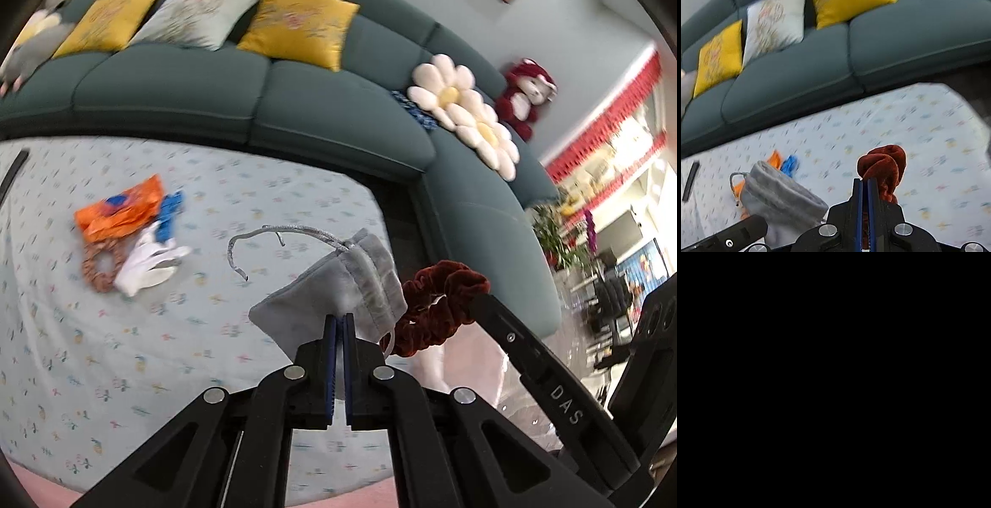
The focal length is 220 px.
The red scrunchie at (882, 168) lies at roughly thirteen centimetres from the camera.
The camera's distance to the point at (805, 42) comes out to one hundred four centimetres.
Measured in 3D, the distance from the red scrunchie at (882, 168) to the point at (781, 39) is one hundred ten centimetres.
